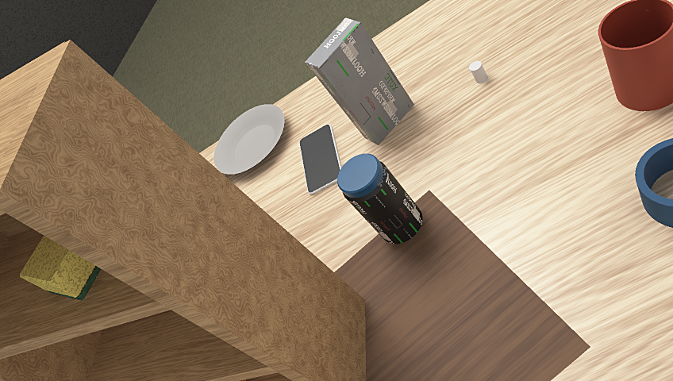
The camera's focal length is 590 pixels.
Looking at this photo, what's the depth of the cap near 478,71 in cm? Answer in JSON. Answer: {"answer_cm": 93.4}
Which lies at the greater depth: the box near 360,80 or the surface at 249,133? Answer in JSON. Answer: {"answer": "surface at 249,133"}
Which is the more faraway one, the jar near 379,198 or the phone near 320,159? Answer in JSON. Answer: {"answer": "phone"}
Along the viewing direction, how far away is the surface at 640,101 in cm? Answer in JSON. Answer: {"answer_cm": 75.9}
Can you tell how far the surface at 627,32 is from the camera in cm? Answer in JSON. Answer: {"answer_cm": 76.9}
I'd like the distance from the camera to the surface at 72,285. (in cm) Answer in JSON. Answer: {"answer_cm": 55.9}
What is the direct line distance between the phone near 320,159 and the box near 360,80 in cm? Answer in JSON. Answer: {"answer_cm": 18.1}
